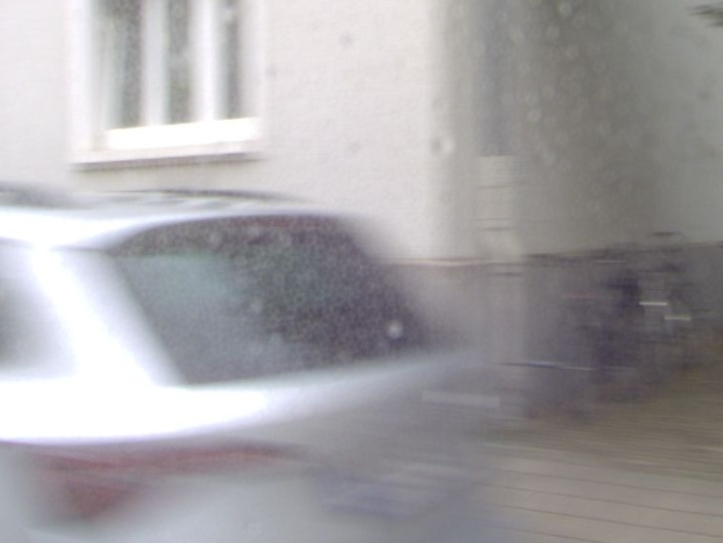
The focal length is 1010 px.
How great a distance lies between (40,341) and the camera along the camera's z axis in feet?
7.11

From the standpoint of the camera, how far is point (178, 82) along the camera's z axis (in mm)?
7793

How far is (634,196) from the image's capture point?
963 centimetres

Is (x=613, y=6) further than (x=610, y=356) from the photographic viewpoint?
Yes

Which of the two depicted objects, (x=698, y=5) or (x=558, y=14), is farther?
(x=698, y=5)

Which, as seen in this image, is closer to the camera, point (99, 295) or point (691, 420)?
point (99, 295)

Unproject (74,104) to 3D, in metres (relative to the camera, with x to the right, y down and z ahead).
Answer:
(-2.30, -1.29, 8.07)

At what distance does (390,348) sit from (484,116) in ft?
14.8

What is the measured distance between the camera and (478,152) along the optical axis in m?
6.75

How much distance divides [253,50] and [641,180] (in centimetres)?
448

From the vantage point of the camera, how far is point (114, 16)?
27.0 ft

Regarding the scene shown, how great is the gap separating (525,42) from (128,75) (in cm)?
326

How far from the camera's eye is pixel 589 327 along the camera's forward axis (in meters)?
7.03

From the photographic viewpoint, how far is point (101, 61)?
8.09 meters

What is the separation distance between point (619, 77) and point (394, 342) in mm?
7473

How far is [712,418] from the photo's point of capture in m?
7.08

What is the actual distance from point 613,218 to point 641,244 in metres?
0.88

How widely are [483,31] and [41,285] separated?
5.08m

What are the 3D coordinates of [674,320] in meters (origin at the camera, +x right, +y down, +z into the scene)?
(2.76, 0.41, 8.98)

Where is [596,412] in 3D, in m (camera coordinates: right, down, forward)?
(1.69, 0.97, 7.32)

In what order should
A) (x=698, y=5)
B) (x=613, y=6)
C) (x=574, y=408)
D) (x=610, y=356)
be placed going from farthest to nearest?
(x=698, y=5) → (x=613, y=6) → (x=610, y=356) → (x=574, y=408)

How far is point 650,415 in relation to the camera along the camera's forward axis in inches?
283

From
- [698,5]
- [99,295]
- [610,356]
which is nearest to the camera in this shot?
[99,295]
